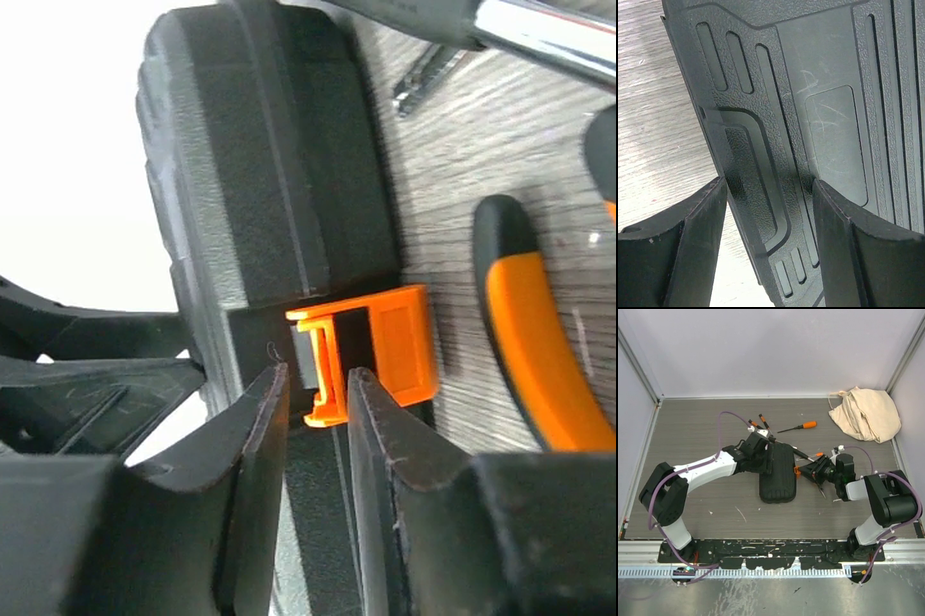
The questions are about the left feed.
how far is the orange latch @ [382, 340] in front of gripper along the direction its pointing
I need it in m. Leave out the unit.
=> 0.011
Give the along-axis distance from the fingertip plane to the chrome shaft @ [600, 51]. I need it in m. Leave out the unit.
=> 0.007
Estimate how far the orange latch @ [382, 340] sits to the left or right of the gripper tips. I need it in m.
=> right: 0.020
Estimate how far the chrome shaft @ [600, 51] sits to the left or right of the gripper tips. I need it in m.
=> right: 0.049
